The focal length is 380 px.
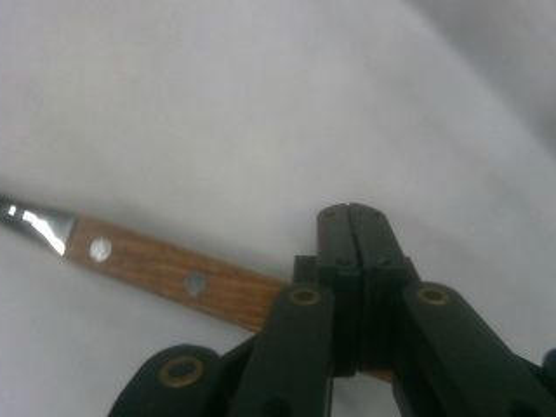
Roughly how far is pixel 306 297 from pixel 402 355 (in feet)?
0.070

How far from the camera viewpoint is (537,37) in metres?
0.111

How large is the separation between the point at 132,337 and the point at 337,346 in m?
0.070

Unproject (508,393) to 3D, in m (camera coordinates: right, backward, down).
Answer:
(0.030, -0.046, 0.024)

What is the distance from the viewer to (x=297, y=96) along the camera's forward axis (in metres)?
0.118

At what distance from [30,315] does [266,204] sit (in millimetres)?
79

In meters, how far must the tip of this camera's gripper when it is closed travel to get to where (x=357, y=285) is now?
0.037

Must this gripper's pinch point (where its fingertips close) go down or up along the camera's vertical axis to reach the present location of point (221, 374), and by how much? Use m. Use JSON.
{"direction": "down", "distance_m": 0.017}

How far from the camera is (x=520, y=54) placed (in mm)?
111

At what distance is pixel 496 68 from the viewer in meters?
0.112

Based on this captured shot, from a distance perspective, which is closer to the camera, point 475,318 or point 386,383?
point 475,318

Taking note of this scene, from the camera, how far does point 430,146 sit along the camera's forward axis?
11.2 cm

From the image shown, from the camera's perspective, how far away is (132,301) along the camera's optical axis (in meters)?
0.118

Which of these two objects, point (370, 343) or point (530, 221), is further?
point (530, 221)

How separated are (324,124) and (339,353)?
0.226 feet

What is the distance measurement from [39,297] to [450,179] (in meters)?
0.130

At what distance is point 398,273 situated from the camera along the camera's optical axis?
0.241 ft

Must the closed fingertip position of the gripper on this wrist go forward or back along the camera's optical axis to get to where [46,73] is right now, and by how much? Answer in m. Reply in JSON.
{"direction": "forward", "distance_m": 0.018}

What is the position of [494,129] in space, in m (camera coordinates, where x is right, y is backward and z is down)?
(0.066, -0.110, -0.024)

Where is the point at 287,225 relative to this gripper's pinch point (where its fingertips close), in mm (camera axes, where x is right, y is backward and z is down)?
(-16, -3, -4)

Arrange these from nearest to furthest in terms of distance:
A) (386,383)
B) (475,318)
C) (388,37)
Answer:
(475,318), (386,383), (388,37)

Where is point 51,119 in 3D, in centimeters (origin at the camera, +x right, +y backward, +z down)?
(-7.2, -12.7, -2.8)

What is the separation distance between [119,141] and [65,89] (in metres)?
0.025

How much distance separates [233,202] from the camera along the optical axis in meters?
0.117

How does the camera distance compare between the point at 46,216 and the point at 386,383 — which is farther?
the point at 46,216

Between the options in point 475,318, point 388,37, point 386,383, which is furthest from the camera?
point 388,37

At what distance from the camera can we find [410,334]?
0.065 meters
